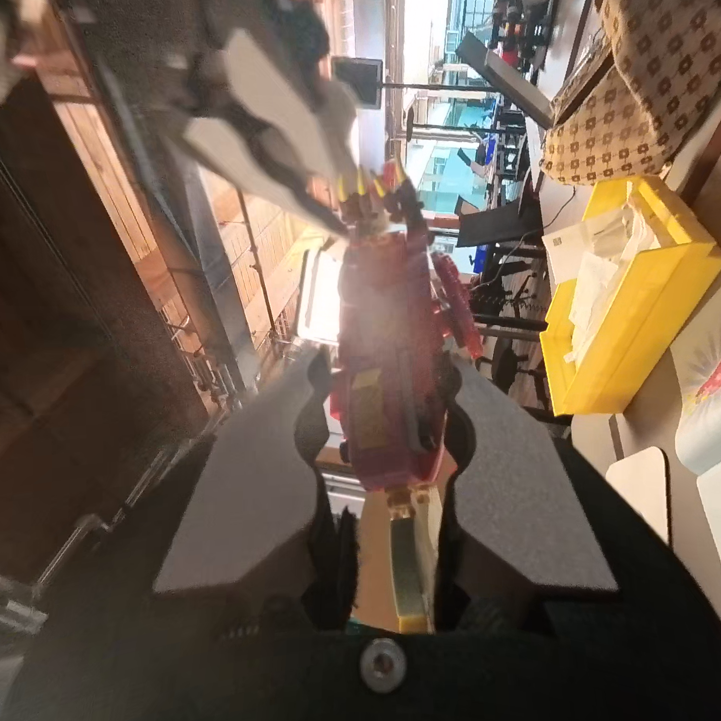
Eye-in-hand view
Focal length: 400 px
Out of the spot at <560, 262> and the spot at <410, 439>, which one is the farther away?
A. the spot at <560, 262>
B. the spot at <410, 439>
A. the spot at <560, 262>
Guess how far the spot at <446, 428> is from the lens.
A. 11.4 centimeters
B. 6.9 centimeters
A. 11.4 centimeters
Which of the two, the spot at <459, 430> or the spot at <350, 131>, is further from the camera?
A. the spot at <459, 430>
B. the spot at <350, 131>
B. the spot at <350, 131>
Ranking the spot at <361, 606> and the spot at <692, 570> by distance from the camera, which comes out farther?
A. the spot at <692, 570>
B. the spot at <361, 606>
B. the spot at <361, 606>
